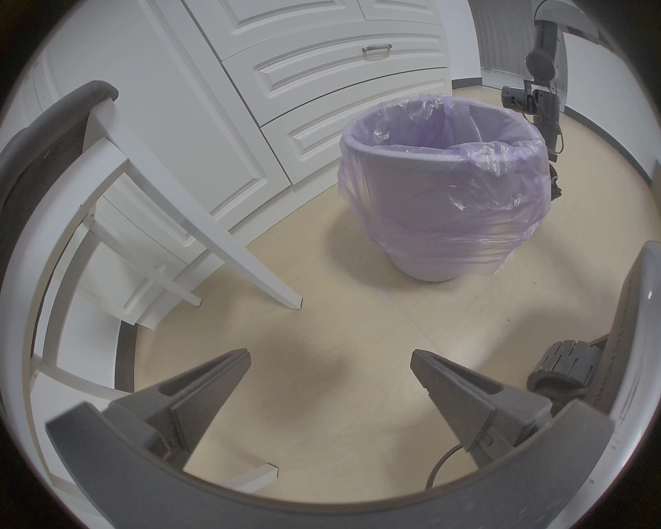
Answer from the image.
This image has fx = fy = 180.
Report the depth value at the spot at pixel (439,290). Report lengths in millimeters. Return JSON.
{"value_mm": 282}

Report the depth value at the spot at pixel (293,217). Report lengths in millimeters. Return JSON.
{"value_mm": 538}

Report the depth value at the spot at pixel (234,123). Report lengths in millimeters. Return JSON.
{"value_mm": 305}

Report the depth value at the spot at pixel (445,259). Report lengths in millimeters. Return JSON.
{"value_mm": 186}

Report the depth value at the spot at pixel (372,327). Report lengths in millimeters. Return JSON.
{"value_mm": 292}

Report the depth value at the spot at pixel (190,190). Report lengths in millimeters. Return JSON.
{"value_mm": 348}

